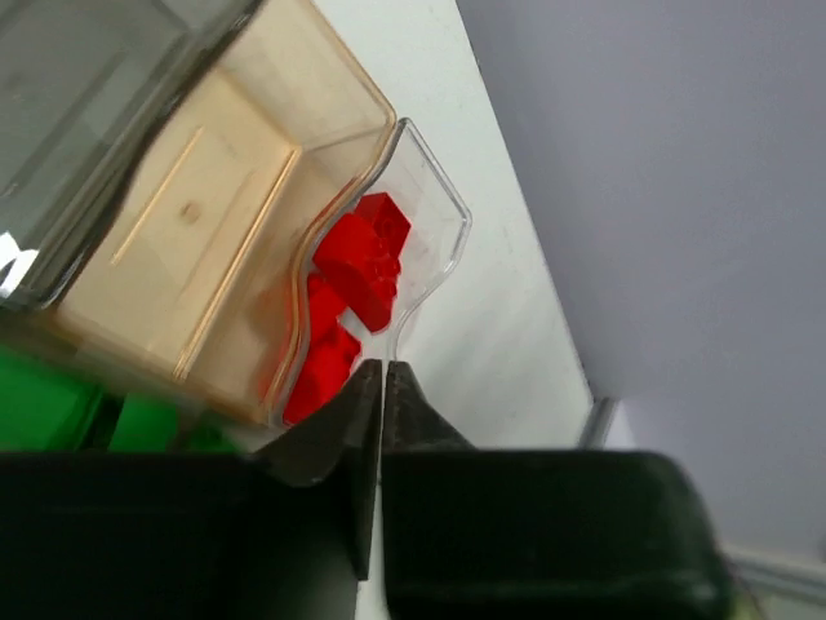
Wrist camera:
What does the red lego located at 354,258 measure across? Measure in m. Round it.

0.03

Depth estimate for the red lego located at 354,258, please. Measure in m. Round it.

0.24

